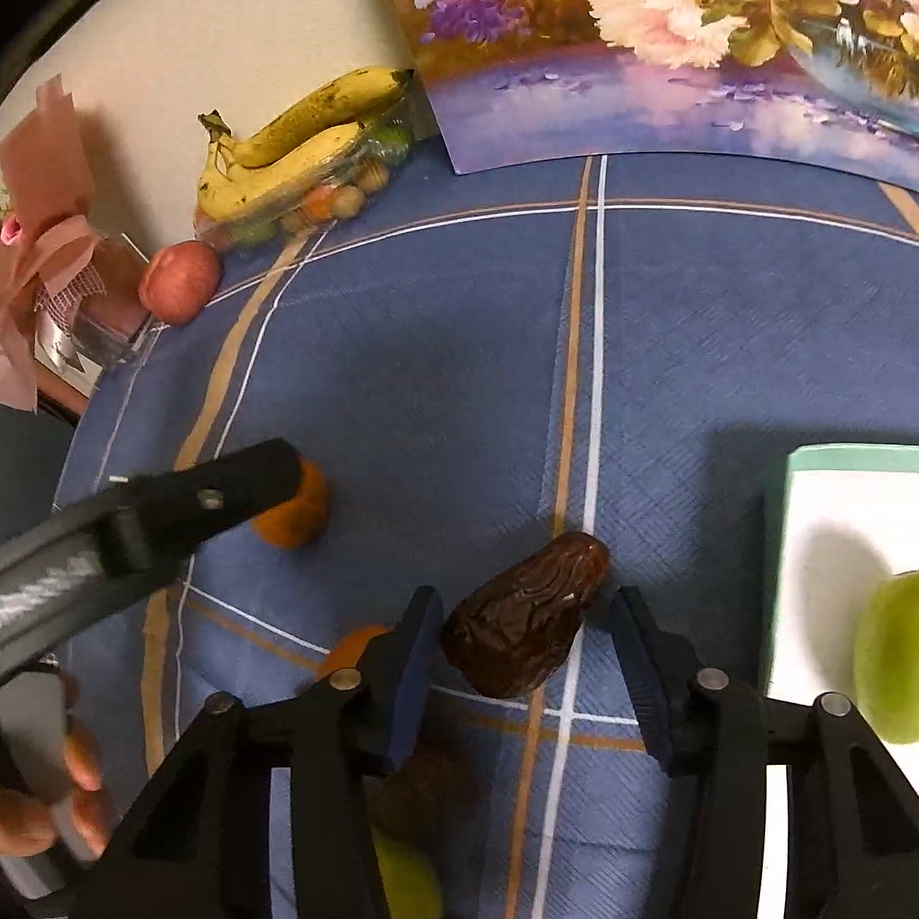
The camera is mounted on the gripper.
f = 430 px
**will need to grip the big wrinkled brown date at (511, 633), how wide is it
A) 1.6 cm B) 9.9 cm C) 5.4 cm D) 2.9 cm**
D

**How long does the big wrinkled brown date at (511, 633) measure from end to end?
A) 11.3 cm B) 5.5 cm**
B

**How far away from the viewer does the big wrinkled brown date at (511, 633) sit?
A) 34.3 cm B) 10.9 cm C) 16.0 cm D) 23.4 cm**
B

